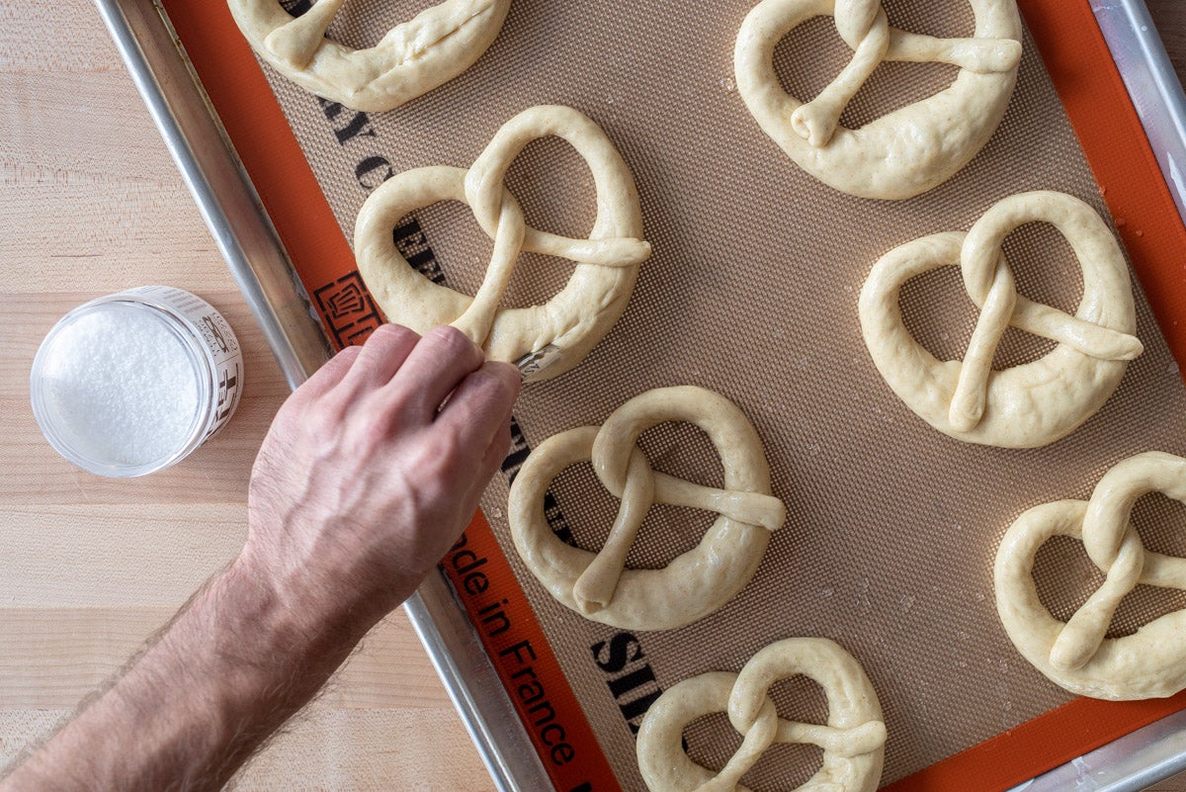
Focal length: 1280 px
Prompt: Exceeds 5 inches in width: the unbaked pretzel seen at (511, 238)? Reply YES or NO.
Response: NO.

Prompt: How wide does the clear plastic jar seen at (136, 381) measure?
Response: 2.5 inches.

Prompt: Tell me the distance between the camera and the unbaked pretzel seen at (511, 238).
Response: 17.6 inches.

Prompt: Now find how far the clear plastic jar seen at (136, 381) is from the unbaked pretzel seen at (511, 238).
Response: 5.7 inches.

